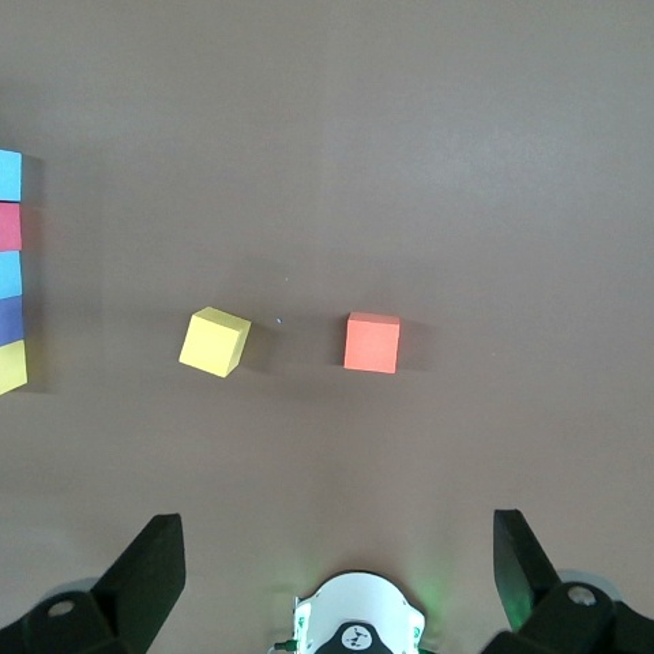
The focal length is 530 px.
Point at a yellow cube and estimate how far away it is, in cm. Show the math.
Position in the image: (214, 344)
Edge pixels: (204, 371), (224, 312)
Apparent span = √((224 - 204)² + (371 - 312)²) = 62 px
Physical span ≈ 7.8 cm
Depth = focal length × physical span / apparent span = 530 × 7.8 / 62 = 66.7 cm
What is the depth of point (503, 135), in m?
0.629
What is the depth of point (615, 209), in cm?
64.1
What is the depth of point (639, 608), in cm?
75.5
